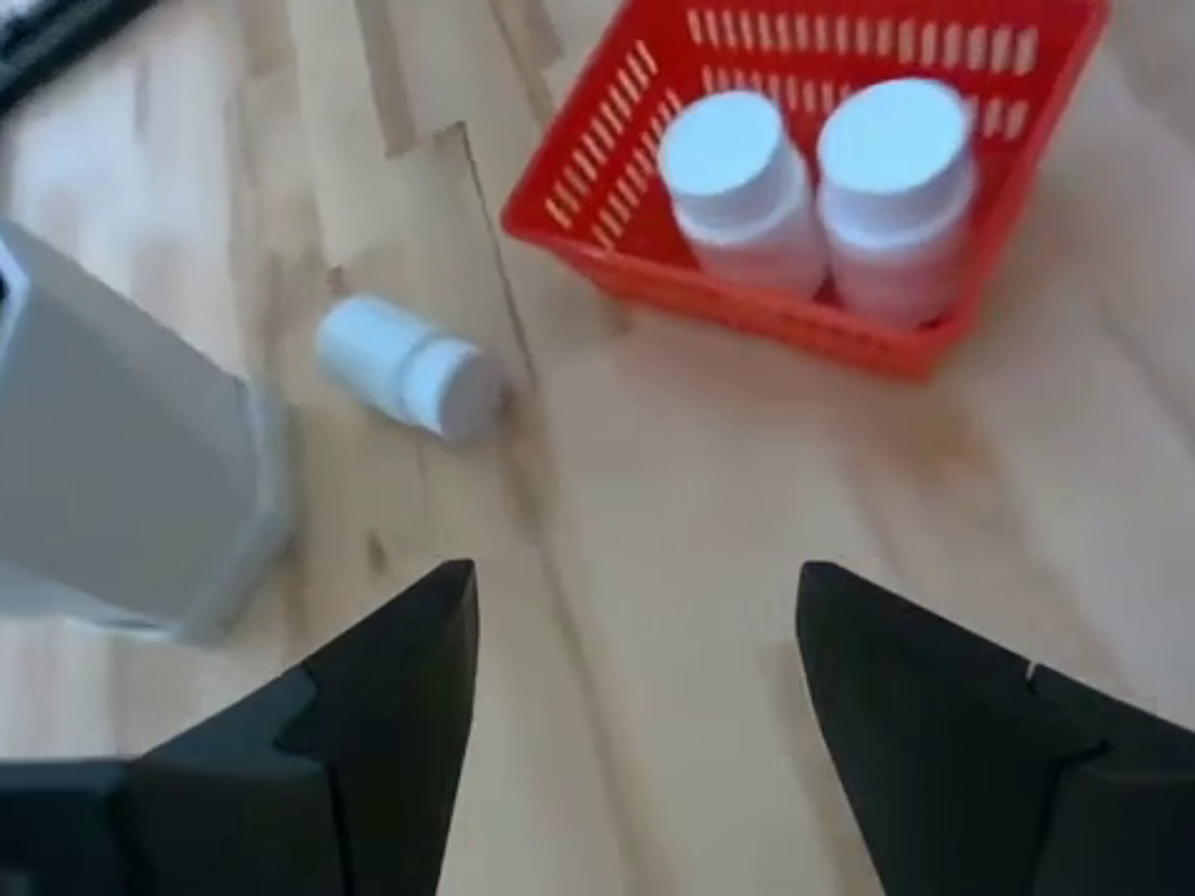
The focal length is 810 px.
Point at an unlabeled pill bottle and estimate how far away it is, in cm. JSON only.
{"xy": [895, 138], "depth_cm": 20.4}
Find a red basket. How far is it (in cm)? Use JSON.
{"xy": [805, 51], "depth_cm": 27.5}
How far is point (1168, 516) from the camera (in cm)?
21.3
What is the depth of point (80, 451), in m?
0.253
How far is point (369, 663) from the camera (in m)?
0.075
